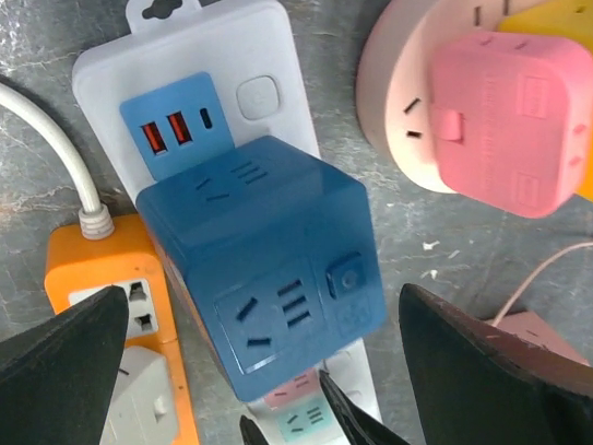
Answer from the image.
If you ran a tape measure from the lens to each object, which of the blue cube plug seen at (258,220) or the orange socket block seen at (116,260) would give the smaller reading? Answer in JSON.
Answer:
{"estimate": "the blue cube plug"}
Which of the orange socket block seen at (116,260) or the blue cube plug could the wrist camera touch with a shorter straight move? Answer in JSON.
Answer:
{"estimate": "the blue cube plug"}
If you had to point to where the orange socket block seen at (116,260) is, would you point right or left of centre? Answer in JSON.
Answer:
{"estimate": "left"}
In a left-right mirrored copy of the photo, which side of the orange socket block seen at (116,260) is the blue cube plug on, left or right? Answer in JSON.
Answer:
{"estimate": "left"}
